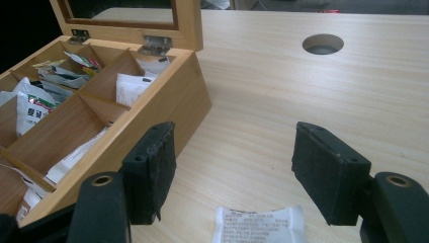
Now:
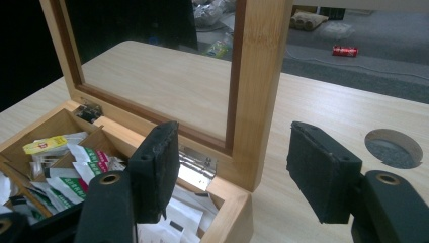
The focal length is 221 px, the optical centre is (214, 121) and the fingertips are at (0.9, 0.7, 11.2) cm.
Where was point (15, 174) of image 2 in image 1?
[28, 77]
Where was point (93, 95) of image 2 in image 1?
[80, 23]
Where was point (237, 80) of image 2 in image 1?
out of view
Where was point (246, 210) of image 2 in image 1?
[191, 61]
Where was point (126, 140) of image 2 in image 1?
[108, 45]
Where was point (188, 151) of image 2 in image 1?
[151, 38]
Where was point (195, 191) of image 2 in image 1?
[158, 58]
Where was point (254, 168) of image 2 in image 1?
[193, 30]
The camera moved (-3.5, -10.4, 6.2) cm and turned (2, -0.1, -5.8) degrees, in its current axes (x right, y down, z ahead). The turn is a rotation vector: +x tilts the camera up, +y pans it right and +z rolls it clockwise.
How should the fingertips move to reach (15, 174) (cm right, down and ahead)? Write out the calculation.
In image 1: (28, 77)
Lens distortion: small
With the camera's turn undone = (28, 77) rotated by (-2, 0.1, 5.8) degrees = (35, 67)
Disparity in y = 67 - 174 = -107 px
Pixels from centre = 67 - 121 = -54 px
Depth = (focal length × move down - pixels from centre × move ahead) / disparity = (221 × (-10.4) - (-54) × 6.2) / (-107) = (-2298.4 - (-334.8)) / (-107) = -1963.6 / (-107) = 18.4 cm
Right of the camera ≈ -16.7 cm
Down from the camera ≈ 4.5 cm
Offset = (right, down, depth) - fingertips = (-16.7, 4.5, 18.4) - (0.9, 0.7, 11.2) = (-17.6, 3.8, 7.2) cm
Between the fingers? no
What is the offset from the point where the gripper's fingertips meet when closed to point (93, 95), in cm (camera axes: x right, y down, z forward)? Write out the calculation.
In image 1: (80, 23)
Lens distortion: small
With the camera's turn undone = (80, 23) rotated by (-2, 0.1, 5.8) degrees = (93, 19)
Disparity in y = 19 - 95 = -76 px
Pixels from centre = 19 - 121 = -102 px
Depth = (focal length × move down - pixels from centre × move ahead) / disparity = (221 × (-10.4) - (-102) × 6.2) / (-76) = (-2298.4 - (-632.4)) / (-76) = -1666 / (-76) = 21.9 cm
Right of the camera = (x - centre x) × depth / focal length = (93 - 214) × 21.9 / 221 = -12.0 cm
Down from the camera = (y - centre y) × depth / focal length = (95 - 121) × 21.9 / 221 = -2.6 cm
Offset = (right, down, depth) - fingertips = (-12.0, -2.6, 21.9) - (0.9, 0.7, 11.2) = (-12.9, -3.3, 10.7) cm
Between the fingers? no
